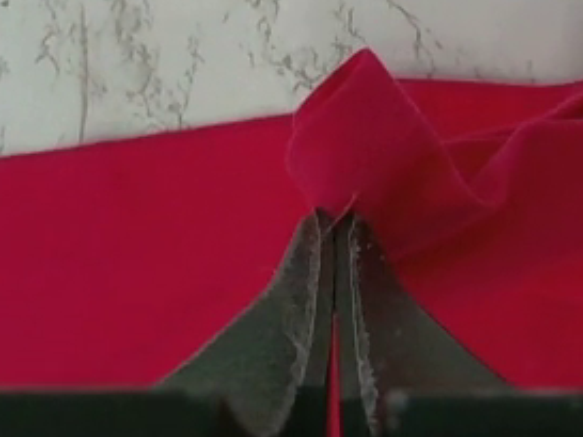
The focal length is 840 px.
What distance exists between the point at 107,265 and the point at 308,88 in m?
0.096

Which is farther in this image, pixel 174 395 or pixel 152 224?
pixel 152 224

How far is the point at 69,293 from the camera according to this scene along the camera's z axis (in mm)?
312

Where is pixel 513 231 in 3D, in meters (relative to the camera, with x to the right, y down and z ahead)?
(0.067, 0.004, 0.248)

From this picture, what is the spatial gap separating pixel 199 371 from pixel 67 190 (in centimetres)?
24.0

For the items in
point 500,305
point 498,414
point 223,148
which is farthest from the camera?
point 223,148

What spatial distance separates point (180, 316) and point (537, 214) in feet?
0.414

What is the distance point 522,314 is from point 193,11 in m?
0.153

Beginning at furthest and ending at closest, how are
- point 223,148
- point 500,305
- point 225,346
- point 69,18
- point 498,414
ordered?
point 69,18
point 223,148
point 500,305
point 225,346
point 498,414

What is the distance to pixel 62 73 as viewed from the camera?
0.313 metres

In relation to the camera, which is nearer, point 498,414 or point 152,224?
point 498,414

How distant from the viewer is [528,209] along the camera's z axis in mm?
245

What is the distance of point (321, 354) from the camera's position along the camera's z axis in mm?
90

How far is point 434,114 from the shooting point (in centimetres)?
26.4

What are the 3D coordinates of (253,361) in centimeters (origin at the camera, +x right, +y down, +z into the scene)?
(-0.4, 1.4, 8.7)

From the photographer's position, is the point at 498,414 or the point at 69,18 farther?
the point at 69,18

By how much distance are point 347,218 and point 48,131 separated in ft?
0.655

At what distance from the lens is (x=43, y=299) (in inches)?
12.43

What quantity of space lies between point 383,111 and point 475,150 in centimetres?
11.3

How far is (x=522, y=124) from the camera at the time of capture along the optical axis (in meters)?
0.248

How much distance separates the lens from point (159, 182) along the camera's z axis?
299 millimetres

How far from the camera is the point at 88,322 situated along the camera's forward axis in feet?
1.013

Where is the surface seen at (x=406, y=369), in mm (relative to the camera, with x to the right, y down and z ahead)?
(12, 15, 84)
